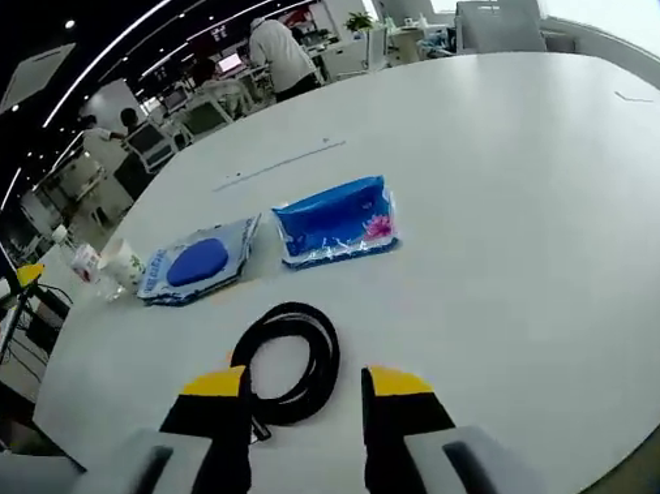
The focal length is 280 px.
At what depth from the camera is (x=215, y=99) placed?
6.647 ft

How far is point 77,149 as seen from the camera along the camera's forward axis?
129.59 inches

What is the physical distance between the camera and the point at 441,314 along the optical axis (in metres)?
0.209

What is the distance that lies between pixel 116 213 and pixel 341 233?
493.7cm

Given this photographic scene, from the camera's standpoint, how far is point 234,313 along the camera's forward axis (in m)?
0.284

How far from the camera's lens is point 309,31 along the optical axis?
3.952 metres

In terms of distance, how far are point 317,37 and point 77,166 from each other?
5.074 meters

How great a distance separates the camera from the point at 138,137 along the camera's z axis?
2.222 meters

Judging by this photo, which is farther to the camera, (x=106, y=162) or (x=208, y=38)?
(x=106, y=162)

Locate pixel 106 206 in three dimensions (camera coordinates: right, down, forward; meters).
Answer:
(-3.859, -0.744, 3.616)

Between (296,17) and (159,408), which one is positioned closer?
(159,408)

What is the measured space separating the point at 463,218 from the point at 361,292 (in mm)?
137

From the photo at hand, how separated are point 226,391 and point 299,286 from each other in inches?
7.95

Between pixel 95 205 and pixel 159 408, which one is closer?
pixel 159 408

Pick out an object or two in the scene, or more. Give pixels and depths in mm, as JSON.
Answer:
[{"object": "desk", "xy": [534, 206], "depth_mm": 245}]

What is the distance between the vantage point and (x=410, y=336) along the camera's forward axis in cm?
20.5

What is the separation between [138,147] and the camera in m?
2.298

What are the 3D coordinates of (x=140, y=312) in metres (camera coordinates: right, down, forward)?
(-0.290, 0.101, 0.344)
